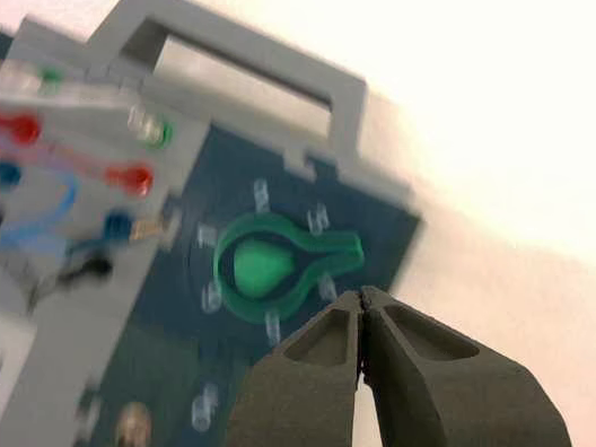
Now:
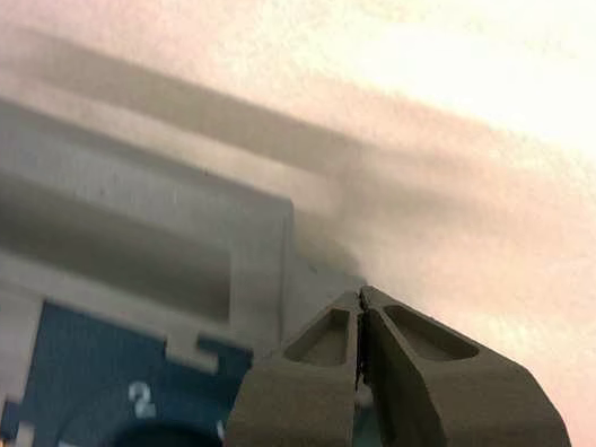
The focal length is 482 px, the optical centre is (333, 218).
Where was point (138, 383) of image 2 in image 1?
[257, 181]
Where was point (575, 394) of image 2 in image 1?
[530, 296]
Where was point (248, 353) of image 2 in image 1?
[329, 164]
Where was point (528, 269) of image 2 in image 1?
[493, 196]
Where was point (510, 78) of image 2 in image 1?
[478, 67]
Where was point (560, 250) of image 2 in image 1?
[514, 183]
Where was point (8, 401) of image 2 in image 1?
[170, 195]
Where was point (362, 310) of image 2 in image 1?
on the gripper
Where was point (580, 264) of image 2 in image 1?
[528, 194]
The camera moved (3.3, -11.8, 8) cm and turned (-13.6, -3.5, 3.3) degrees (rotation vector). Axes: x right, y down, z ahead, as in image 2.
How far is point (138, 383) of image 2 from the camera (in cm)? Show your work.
In image 1: (257, 181)
Lens distortion: small
Without the rotation = (257, 181) rotated by (13.6, 3.5, -3.3) degrees = (279, 66)
Shift in y = 66 − 383 = -317 px
Pixels from centre = 66 − 218 = -152 px
Depth = (focal length × move down − pixels from centre × move ahead) ÷ shift = (482 × (-11.8) − (-152) × 8) ÷ (-317) = (-5687.6 − (-1216)) ÷ (-317) = -4471.6 ÷ (-317) = 14.1 cm
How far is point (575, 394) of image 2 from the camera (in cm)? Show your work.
In image 1: (530, 296)
Lens distortion: small
Without the rotation = (530, 296) rotated by (13.6, 3.5, -3.3) degrees = (565, 169)
Shift in y = 169 − 394 = -225 px
Pixels from centre = 169 − 218 = -49 px
Depth = (focal length × move down − pixels from centre × move ahead) ÷ shift = (482 × (-11.8) − (-49) × 8) ÷ (-225) = (-5687.6 − (-392)) ÷ (-225) = -5295.6 ÷ (-225) = 23.5 cm
